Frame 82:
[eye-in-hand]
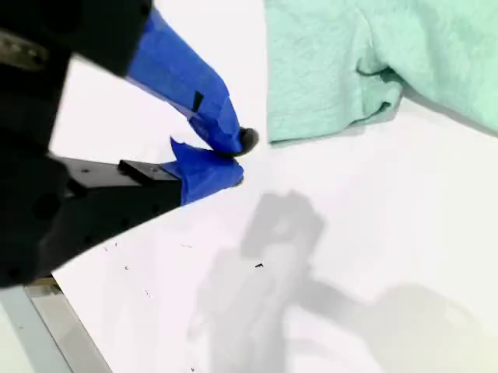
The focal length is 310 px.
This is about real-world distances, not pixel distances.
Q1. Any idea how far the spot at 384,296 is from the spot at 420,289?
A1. About 0.015 m.

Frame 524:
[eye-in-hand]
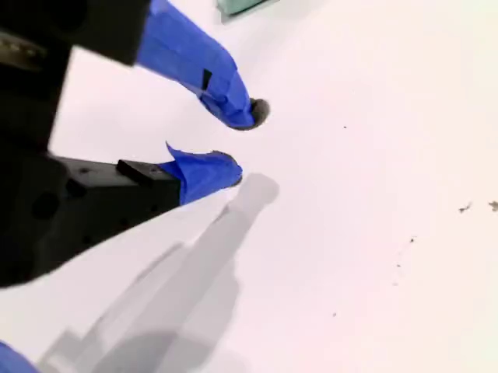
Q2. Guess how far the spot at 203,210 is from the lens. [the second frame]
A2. About 0.149 m.

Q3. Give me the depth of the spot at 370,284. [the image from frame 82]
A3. About 0.140 m.

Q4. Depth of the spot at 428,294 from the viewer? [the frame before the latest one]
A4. About 0.128 m.

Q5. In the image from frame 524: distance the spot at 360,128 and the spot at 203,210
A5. About 0.083 m.

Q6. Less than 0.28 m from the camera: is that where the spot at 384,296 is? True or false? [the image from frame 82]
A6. True.

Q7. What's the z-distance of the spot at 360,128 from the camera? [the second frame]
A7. About 0.141 m.

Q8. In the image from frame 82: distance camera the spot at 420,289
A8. About 0.129 m.

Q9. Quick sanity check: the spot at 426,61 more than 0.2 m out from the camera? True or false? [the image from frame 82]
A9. False.

